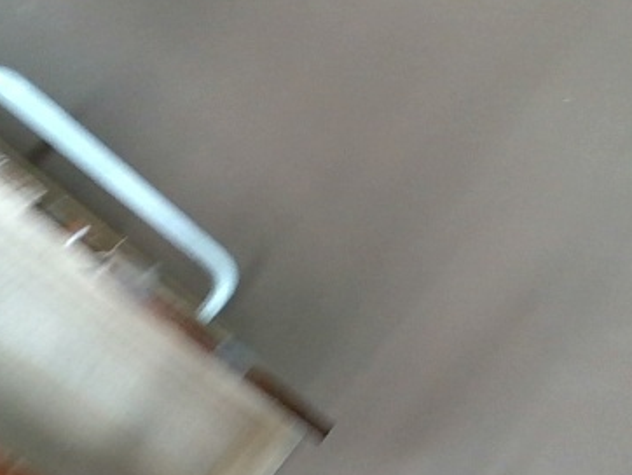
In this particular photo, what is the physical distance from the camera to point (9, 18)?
44.8 cm

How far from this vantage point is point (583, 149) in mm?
607

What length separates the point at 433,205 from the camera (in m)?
0.563

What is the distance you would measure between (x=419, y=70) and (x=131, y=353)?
0.317 meters

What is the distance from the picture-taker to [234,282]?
1.676 feet

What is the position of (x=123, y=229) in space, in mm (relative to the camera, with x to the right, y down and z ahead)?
(-138, -5, 482)

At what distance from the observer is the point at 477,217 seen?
577 millimetres

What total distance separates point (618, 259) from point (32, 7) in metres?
0.527

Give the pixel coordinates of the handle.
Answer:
(109, 173)

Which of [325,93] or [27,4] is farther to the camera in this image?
[325,93]

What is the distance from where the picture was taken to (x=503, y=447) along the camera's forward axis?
605 mm

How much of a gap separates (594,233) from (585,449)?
0.676 ft

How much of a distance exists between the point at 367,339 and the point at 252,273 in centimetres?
11.3

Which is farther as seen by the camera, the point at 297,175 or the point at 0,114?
the point at 297,175

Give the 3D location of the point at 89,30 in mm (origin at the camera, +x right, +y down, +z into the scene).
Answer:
(-154, -140, 465)

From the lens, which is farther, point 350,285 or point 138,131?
point 350,285

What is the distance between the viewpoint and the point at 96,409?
0.383m

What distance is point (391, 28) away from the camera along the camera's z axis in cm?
53.8
